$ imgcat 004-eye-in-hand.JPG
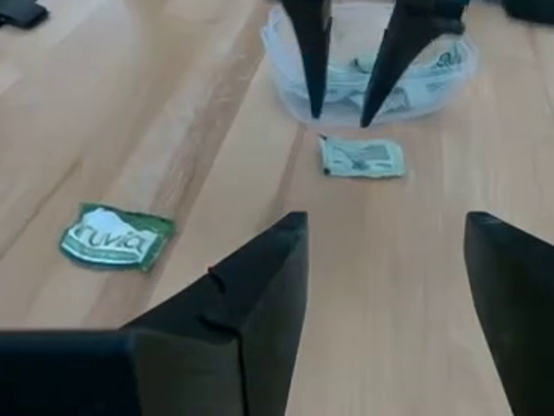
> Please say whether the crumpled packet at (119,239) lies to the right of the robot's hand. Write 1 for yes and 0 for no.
0
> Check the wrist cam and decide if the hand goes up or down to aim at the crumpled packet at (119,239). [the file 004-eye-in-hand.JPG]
Looks like down.
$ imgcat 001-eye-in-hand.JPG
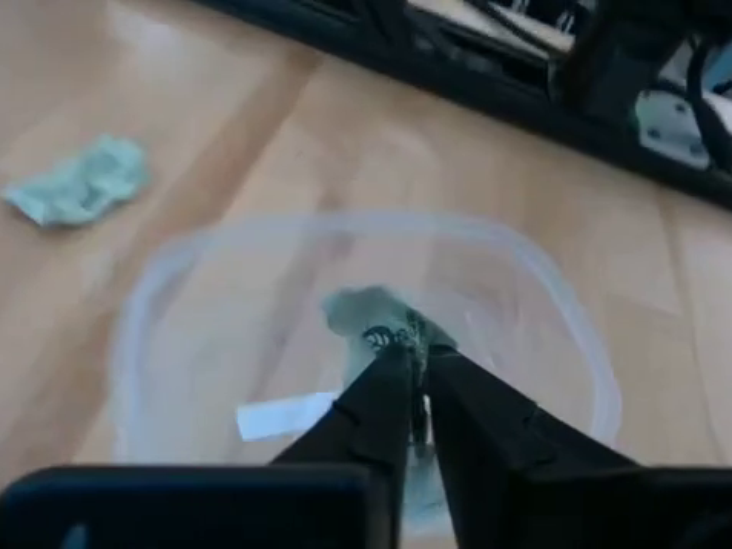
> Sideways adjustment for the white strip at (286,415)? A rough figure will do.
I'd say 39 millimeters to the left.
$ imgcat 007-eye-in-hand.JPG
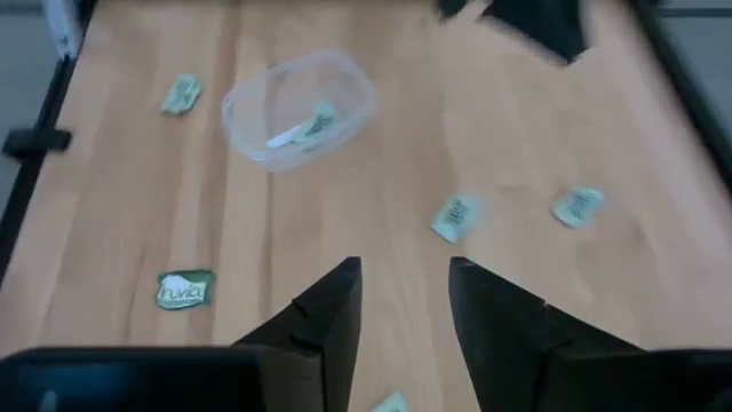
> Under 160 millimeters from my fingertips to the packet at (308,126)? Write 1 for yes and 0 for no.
0
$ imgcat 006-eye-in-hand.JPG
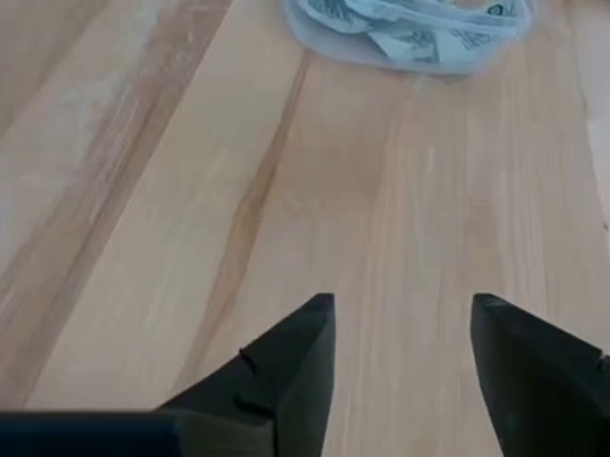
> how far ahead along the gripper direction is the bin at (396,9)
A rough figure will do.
174 millimeters more.
